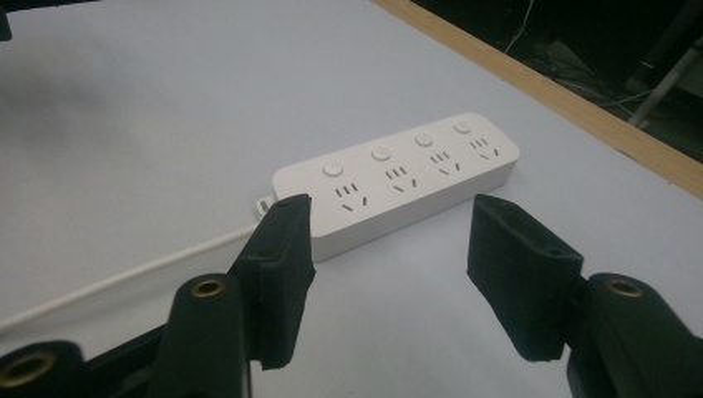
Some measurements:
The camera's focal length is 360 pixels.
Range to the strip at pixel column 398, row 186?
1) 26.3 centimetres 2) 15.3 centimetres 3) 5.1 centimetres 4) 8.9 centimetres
1) 26.3 centimetres
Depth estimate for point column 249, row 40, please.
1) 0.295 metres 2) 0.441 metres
2) 0.441 metres
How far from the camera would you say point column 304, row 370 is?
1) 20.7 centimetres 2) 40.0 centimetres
1) 20.7 centimetres
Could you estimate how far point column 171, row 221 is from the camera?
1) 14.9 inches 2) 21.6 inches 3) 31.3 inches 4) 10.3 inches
4) 10.3 inches
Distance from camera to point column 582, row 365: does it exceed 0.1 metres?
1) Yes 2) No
2) No
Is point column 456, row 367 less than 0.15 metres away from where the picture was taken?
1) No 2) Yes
1) No
